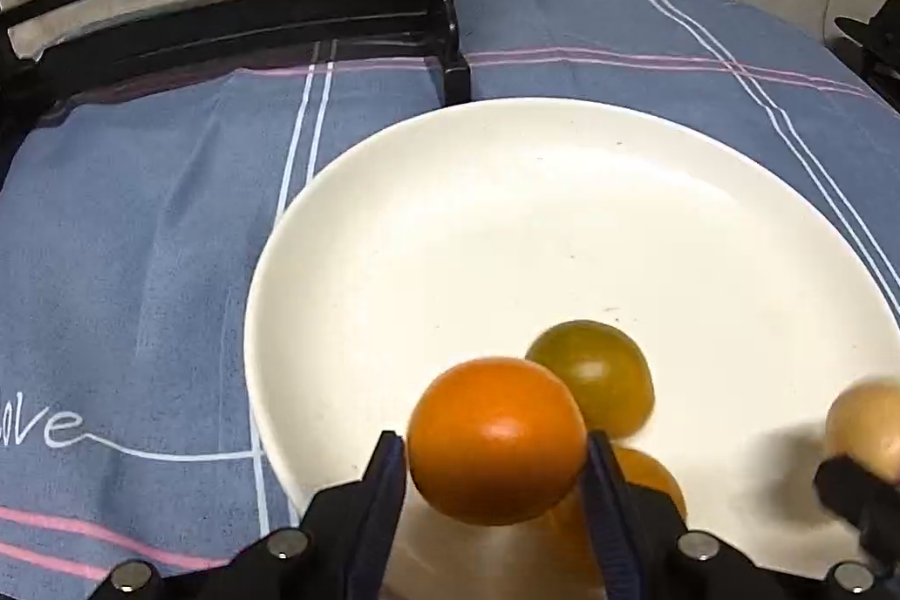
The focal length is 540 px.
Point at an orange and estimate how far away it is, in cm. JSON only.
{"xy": [497, 436], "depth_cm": 9.8}
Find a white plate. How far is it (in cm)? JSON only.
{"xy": [473, 227], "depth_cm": 22.9}
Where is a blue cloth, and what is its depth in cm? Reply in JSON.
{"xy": [80, 460], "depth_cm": 13.9}
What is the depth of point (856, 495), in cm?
10.5
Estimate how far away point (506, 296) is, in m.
0.21
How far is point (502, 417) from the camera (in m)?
0.10
